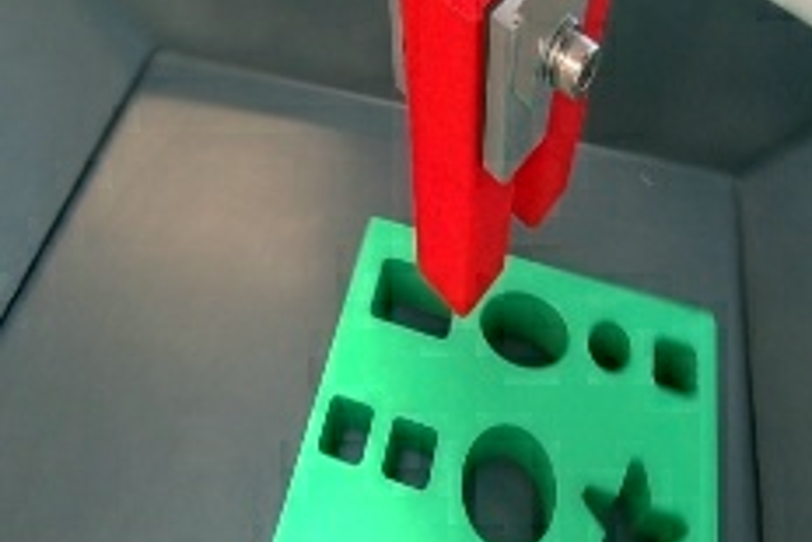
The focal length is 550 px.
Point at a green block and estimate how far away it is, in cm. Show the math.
Pixel: (530, 477)
Edge pixels: (306, 442), (715, 442)
Span in the image = 715 - 306 = 409 px
True span ≈ 23.4 cm
Depth = focal length · true span / span in the image = 550 · 23.4 / 409 = 31.5 cm
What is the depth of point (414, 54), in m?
0.134
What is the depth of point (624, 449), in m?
0.308
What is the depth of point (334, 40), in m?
0.469
